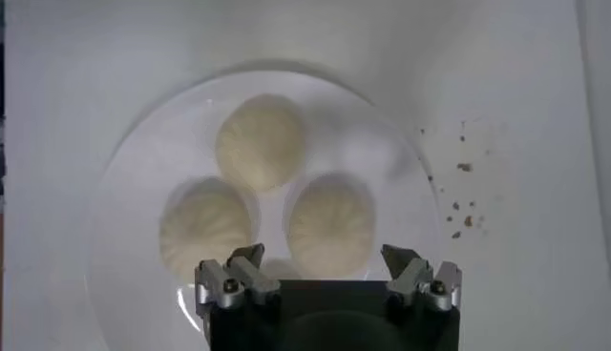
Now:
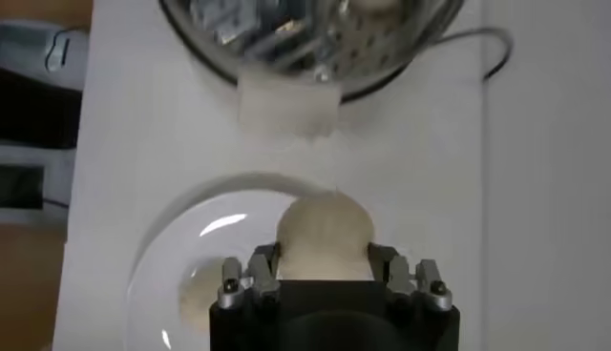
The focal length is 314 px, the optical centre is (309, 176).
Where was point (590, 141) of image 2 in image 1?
out of view
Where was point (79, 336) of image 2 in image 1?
[40, 282]
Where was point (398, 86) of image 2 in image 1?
out of view
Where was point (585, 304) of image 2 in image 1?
out of view
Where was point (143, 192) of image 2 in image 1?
[100, 72]
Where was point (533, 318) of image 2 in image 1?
out of view
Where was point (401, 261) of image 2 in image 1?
on the gripper
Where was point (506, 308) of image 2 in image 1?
out of view
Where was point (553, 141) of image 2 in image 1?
out of view
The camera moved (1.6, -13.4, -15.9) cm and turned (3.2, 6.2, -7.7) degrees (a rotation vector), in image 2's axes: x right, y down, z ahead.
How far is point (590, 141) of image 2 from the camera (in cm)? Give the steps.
Same point in image 1: out of view, so can't triangulate
Depth by eye ~ 60.0 cm
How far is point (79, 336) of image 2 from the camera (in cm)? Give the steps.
Same point in image 1: (40, 282)
Lens distortion: small
Corrected for the turn = (40, 282) rotated by (-3.2, -6.2, 7.7) degrees = (-47, 270)
Shift in x = -47 - 79 = -126 px
Pixels from centre = -47 - 309 = -356 px
Depth = (focal length * move right - pixels from centre * move ahead) / shift = (314 * 1.6 - (-356) * (-15.9)) / (-126) = (502.4 - 5660.4) / (-126) = -5158 / (-126) = 40.9 cm
